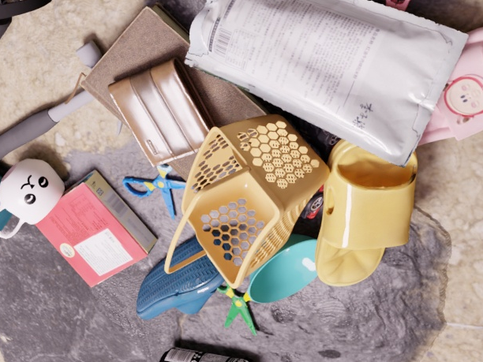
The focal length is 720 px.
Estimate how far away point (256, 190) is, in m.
0.75
